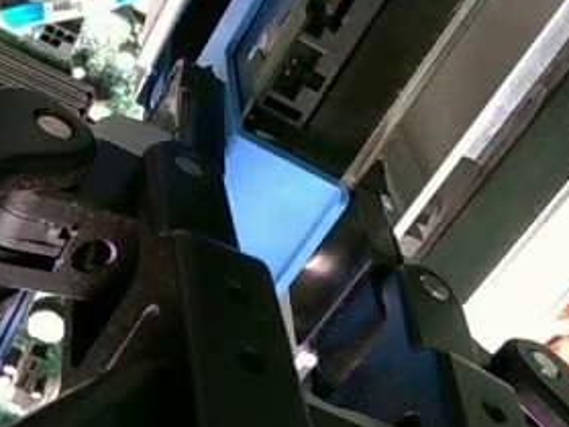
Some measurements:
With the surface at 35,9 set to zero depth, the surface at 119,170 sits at -0.163 m.
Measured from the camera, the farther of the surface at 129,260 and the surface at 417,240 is the surface at 417,240.
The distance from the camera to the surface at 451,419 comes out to 0.093 m.
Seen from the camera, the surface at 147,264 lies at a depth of 0.098 m.
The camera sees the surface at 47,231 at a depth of 0.102 m.
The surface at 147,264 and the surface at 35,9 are 0.208 m apart.
